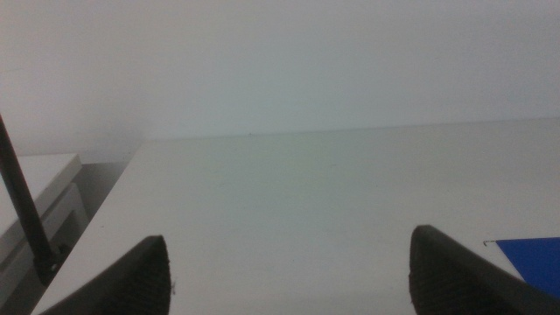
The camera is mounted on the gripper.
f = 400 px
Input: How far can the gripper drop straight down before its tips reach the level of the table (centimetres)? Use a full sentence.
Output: To bring its tips level with the table, the hand must descend 17.3 cm.
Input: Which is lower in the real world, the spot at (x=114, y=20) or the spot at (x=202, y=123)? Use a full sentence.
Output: Of the spot at (x=114, y=20) and the spot at (x=202, y=123), the spot at (x=202, y=123) is lower.
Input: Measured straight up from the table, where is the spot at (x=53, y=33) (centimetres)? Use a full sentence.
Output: The spot at (x=53, y=33) is 18.2 cm above the table.
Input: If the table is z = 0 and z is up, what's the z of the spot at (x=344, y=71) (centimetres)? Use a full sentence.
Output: Relative to the table, the height of the spot at (x=344, y=71) is 10.2 cm.
